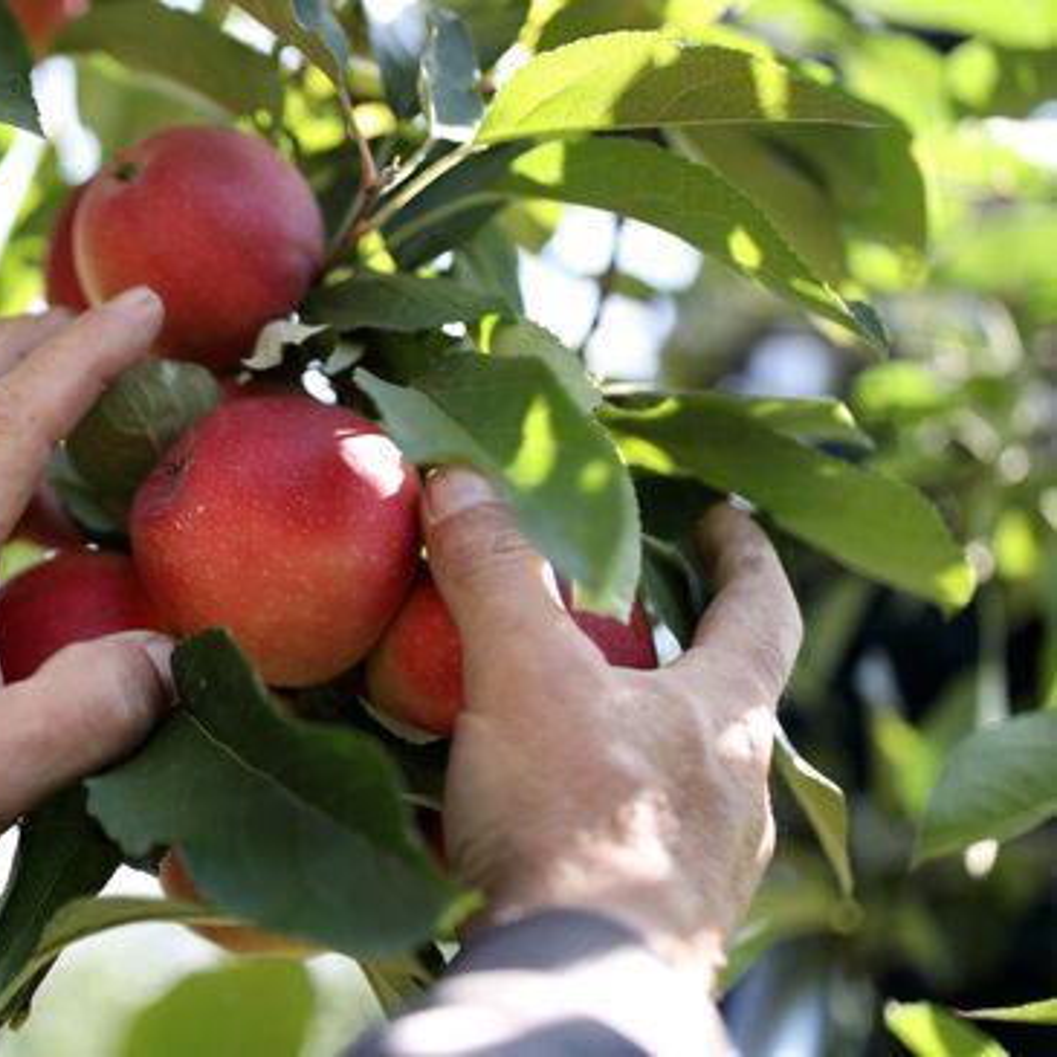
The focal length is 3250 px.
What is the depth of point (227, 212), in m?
0.837
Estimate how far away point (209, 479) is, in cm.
78.1
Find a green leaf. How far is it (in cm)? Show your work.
Position in the image: (658, 91)
Edge pixels: (496, 94), (884, 114)
Size in the image = sqrt((884 - 496)**2 + (114 - 94)**2) = 389 px
Actual size ~ 9.5 cm
Distance = focal length * actual size / size in the image = 3250 * 9.5 / 389 = 79.4 cm
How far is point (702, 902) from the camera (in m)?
0.699
